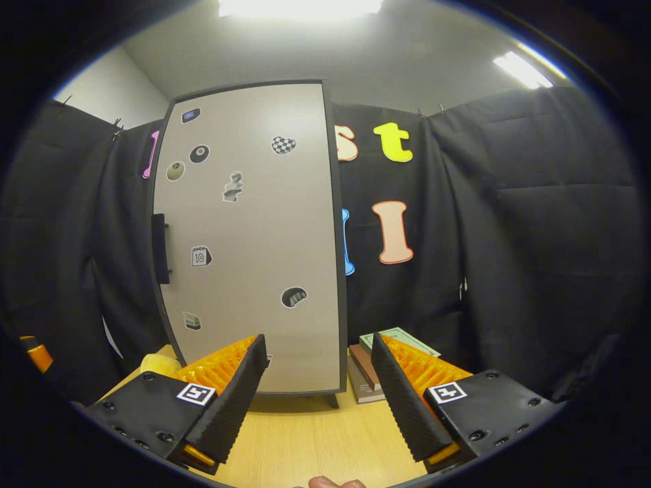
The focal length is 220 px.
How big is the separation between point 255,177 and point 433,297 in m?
0.950

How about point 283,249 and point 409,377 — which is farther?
point 283,249

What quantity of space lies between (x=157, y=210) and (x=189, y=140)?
0.181 m

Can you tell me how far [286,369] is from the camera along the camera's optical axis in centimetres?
40.0

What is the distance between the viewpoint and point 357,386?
0.544 metres

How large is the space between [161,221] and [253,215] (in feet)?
0.610

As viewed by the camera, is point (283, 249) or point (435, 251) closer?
point (283, 249)

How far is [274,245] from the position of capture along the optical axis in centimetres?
37.5

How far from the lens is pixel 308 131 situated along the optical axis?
36.6 centimetres

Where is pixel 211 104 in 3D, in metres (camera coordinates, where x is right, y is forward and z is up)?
(-0.255, 0.345, 0.366)

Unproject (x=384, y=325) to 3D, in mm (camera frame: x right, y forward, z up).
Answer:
(346, 1140, -531)

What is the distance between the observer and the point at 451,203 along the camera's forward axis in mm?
888

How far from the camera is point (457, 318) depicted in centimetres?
81.3

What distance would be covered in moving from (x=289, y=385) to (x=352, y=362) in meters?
0.364

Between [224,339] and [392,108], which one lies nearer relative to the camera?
[224,339]

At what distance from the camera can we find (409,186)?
1117 millimetres

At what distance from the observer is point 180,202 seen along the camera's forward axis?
1.149 ft

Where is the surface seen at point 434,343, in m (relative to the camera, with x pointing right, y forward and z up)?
(0.535, 0.859, -0.541)

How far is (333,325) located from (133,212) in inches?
45.70

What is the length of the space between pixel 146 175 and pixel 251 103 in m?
0.952

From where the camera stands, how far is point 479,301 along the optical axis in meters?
0.719

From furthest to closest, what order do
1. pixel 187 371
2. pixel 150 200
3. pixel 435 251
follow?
pixel 435 251
pixel 150 200
pixel 187 371

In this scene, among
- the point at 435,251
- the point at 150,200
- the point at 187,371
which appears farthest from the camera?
the point at 435,251
